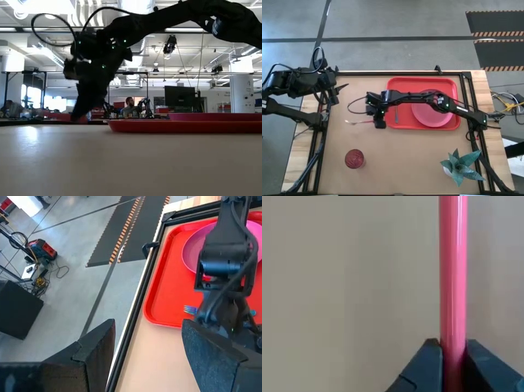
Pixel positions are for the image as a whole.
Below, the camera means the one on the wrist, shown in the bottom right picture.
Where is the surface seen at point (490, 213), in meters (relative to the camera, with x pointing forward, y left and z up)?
(0.136, -0.046, 0.038)

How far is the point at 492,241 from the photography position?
13.4cm

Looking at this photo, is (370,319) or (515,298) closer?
(515,298)

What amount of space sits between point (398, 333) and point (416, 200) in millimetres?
67

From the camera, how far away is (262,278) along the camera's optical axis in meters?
0.173

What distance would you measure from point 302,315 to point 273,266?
34mm

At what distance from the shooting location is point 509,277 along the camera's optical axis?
128 mm

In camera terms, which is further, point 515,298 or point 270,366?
point 270,366

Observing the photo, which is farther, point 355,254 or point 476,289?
point 355,254

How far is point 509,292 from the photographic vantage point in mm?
127

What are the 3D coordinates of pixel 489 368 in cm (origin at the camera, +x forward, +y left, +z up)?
(7.8, -2.7, -2.1)

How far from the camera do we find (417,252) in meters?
0.145

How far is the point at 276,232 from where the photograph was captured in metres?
0.175

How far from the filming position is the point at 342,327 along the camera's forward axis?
5.96 inches

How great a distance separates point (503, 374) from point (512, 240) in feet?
0.255

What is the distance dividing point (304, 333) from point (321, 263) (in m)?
0.037

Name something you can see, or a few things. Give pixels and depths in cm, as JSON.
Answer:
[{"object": "fork", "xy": [453, 280], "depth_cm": 9.2}]

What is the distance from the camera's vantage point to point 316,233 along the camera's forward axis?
166 millimetres
